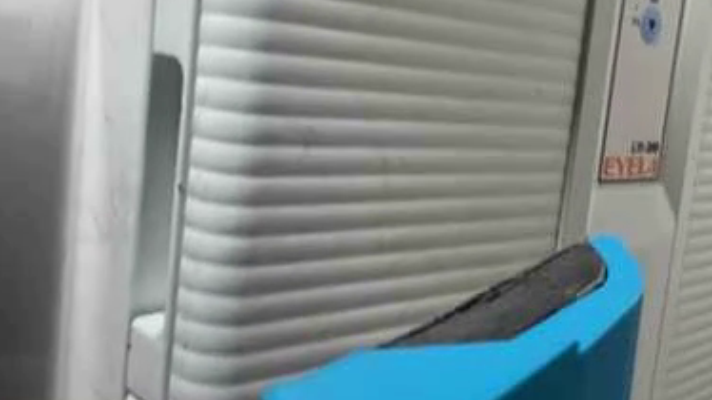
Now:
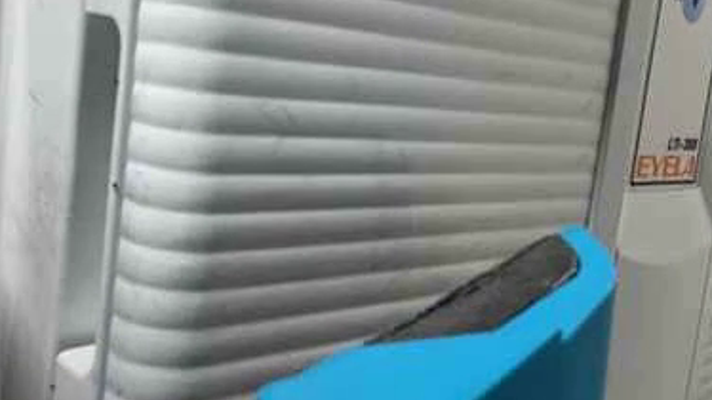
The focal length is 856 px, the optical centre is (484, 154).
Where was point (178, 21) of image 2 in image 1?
[227, 61]
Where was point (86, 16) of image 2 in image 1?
[153, 56]
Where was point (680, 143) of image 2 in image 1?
[643, 146]
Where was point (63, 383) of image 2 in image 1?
[138, 343]
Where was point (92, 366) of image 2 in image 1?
[162, 328]
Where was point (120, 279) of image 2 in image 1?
[185, 258]
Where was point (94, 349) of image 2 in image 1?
[163, 315]
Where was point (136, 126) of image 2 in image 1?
[196, 141]
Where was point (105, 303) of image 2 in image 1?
[172, 278]
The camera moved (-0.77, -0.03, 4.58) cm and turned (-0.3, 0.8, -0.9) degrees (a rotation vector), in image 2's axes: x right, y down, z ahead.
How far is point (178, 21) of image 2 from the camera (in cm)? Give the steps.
In image 1: (227, 61)
Lens distortion: small
Without the rotation = (227, 61) rotated by (0.3, -0.8, 0.9) degrees = (215, 52)
Disparity in x = 215 - 178 = 37 px
Pixels from centre = 215 - 484 = -269 px
Depth = (focal length · move right - pixels from centre · move ahead) / disparity = (856 · (-0.77) - (-269) · 4.58) / 37 = (-659.12 - (-1232.02)) / 37 = 572.9 / 37 = 15.5 cm
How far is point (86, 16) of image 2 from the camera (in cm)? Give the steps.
In image 1: (153, 56)
Lens distortion: small
Without the rotation = (153, 56) rotated by (0.3, -0.8, 0.9) degrees = (141, 46)
Disparity in x = 141 - 86 = 55 px
Pixels from centre = 141 - 484 = -343 px
Depth = (focal length · move right - pixels from centre · move ahead) / disparity = (856 · (-0.77) - (-343) · 4.58) / 55 = (-659.12 - (-1570.94)) / 55 = 911.82 / 55 = 16.6 cm
